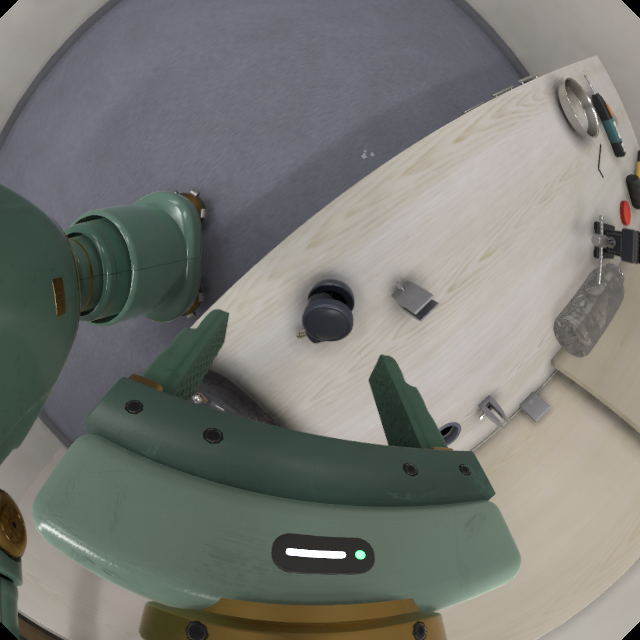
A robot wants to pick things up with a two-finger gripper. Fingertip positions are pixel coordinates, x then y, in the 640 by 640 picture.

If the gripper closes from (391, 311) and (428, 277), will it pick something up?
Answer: Yes

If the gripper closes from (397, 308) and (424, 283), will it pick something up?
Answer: Yes

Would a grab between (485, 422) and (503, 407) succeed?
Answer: Yes

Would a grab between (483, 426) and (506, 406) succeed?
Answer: Yes

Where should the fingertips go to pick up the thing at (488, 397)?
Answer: [[488, 424], [501, 401]]

